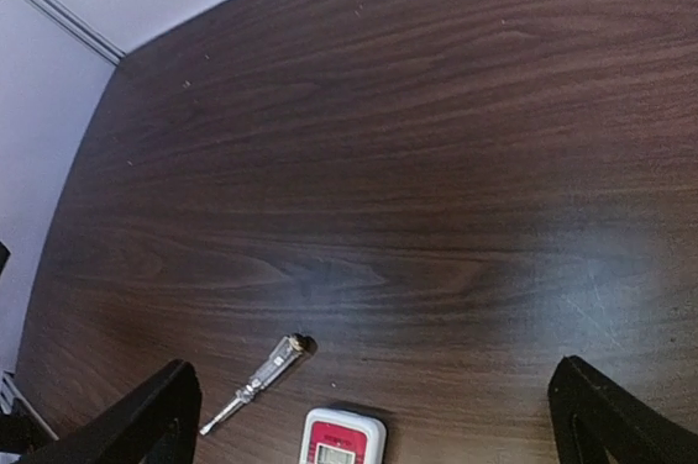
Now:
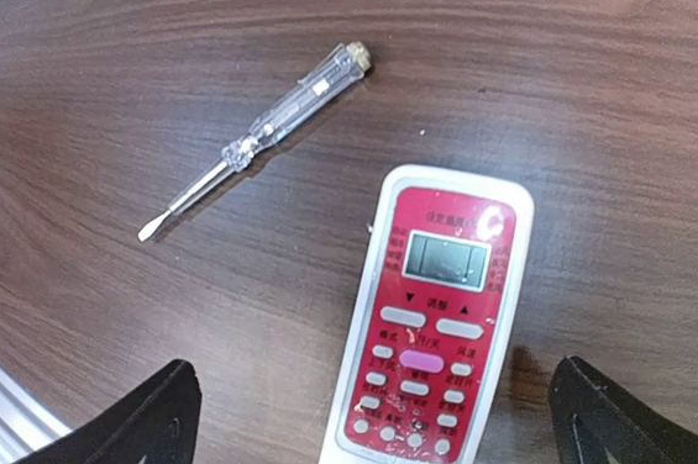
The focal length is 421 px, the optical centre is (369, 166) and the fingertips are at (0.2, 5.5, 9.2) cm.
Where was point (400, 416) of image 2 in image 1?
out of view
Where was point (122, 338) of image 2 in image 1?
out of view
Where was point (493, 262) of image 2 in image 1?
[356, 461]
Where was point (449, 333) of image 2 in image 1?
out of view
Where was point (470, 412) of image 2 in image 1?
out of view
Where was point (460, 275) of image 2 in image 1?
out of view
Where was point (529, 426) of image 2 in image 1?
out of view
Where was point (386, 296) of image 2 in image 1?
out of view
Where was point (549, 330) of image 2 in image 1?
out of view
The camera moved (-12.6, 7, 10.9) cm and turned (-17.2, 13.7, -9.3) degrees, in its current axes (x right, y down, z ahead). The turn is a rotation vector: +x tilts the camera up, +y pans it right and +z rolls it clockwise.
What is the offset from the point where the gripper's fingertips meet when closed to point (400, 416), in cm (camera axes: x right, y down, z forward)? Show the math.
In image 1: out of view, so can't triangulate
Depth: about 12.6 cm
Right of the camera: about 1.1 cm
Down from the camera: about 8.6 cm
From the fingertips = (right, down, depth) - fingertips = (1.1, 8.6, 12.6) - (0.2, 5.5, 9.2) = (0.9, 3.1, 3.4) cm
Between the fingers? no
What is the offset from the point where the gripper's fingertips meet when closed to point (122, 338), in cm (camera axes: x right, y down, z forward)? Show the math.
In image 1: out of view, so can't triangulate
Depth: about 16.9 cm
Right of the camera: about -12.0 cm
Down from the camera: about 8.4 cm
From the fingertips = (right, down, depth) - fingertips = (-12.0, 8.4, 16.9) - (0.2, 5.5, 9.2) = (-12.2, 2.9, 7.7) cm
Between the fingers? no
